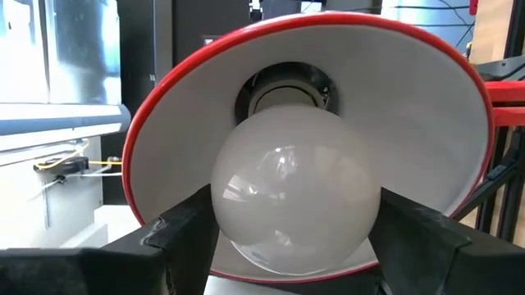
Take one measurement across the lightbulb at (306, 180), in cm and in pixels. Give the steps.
Actual size ~ 5.2 cm
Edge pixels: (231, 241), (357, 140)
Size in the image = sqrt((357 - 231)**2 + (241 - 140)**2) = 161 px
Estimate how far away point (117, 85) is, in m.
2.70
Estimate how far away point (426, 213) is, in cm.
7.5
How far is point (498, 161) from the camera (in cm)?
58.3
